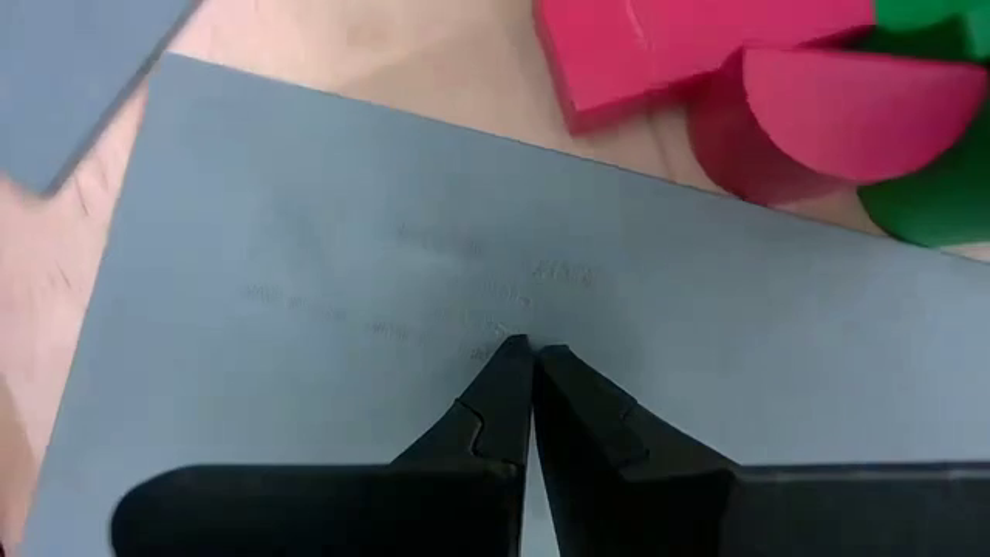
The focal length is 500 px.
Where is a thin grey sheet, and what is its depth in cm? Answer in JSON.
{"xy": [348, 237], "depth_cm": 11.6}
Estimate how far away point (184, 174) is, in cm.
11.9
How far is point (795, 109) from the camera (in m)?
0.087
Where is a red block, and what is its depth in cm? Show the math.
Location: (815, 123)
Edges: (835, 190), (838, 52)
Span in pixels = √((838 − 835)² + (190 − 52)²) = 138 px
Actual span ≈ 2.4 cm
Distance from the camera = focal length × actual span / span in pixels = 500 × 2.4 / 138 = 8.7 cm
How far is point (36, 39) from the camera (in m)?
0.120
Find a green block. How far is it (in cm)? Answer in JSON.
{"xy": [930, 206], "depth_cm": 9.5}
